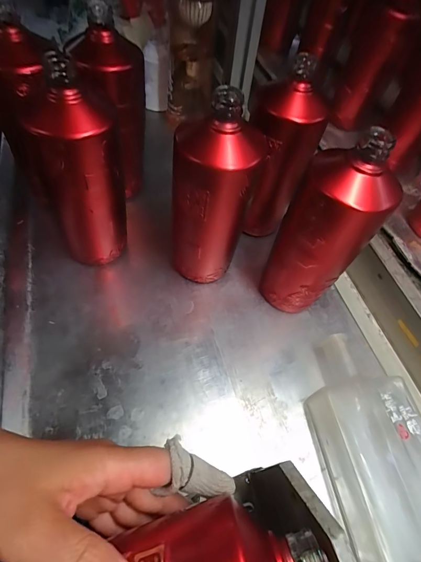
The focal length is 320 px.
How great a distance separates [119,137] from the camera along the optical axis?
41.8 cm

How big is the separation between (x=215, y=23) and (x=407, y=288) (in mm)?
546

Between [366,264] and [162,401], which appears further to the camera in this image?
[366,264]

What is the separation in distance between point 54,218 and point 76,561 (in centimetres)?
37.0

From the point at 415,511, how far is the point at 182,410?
0.696 feet

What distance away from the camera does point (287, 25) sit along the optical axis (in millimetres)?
820

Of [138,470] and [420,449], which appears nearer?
[138,470]

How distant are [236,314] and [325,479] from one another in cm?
19.0

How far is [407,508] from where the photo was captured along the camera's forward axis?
25.9cm

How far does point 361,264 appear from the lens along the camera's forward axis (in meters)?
0.454

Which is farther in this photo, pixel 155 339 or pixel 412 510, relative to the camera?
pixel 155 339

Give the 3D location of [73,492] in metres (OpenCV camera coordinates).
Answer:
(-0.074, 0.115, 0.175)

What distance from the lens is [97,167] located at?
293 millimetres

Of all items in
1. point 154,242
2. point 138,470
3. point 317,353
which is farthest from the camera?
point 154,242

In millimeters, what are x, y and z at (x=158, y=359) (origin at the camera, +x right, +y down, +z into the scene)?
(-57, 86, 349)

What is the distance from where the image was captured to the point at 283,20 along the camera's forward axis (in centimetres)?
79.4

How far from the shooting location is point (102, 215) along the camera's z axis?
0.339m

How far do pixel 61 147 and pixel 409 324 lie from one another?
423mm

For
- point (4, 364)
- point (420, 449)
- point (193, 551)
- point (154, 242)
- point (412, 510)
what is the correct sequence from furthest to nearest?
point (154, 242)
point (4, 364)
point (420, 449)
point (412, 510)
point (193, 551)

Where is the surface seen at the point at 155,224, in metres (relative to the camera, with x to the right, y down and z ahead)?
(-0.079, -0.081, 0.465)

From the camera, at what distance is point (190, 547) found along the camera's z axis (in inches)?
6.81

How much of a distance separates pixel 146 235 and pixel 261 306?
18.6 centimetres

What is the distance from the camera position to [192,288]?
1.341 feet
